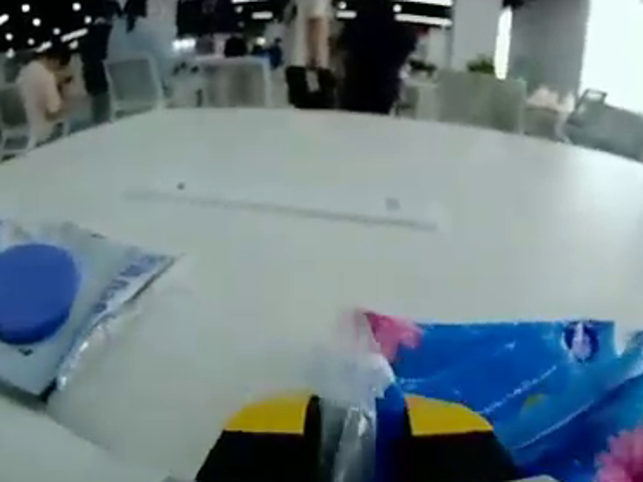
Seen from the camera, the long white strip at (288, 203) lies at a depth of 29.3 cm.
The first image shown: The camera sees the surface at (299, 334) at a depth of 15.8 cm.
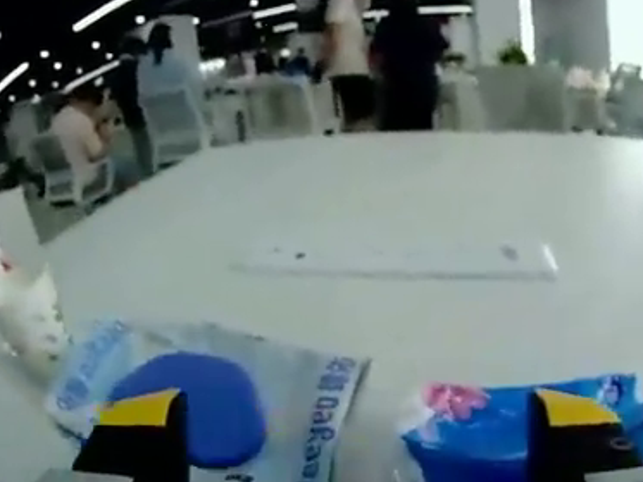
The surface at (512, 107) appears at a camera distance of 145.2 cm.
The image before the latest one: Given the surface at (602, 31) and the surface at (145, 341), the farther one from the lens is the surface at (602, 31).
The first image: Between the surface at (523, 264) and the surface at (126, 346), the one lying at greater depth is the surface at (523, 264).
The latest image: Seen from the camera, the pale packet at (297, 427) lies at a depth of 16.6 cm.
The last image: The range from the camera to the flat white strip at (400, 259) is 32.2 cm.
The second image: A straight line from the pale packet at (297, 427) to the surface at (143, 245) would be 36.3 cm long.
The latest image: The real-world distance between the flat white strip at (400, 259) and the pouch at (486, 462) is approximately 22.4 cm.
